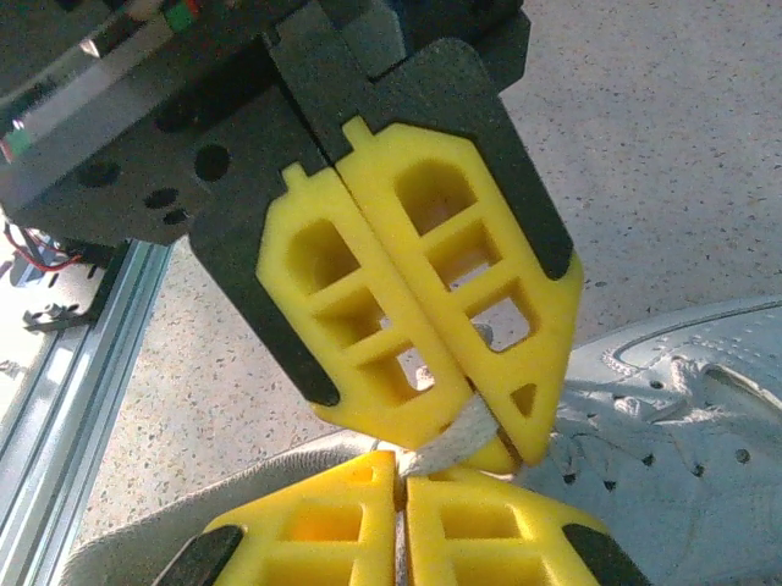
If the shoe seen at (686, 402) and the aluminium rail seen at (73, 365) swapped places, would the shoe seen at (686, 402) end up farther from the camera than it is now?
Yes
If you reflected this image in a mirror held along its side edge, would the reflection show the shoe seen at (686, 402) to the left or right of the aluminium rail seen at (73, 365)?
Left
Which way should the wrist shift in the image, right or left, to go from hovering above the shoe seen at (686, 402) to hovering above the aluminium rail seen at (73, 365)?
Left
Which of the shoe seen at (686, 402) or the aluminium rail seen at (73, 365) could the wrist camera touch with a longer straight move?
The aluminium rail
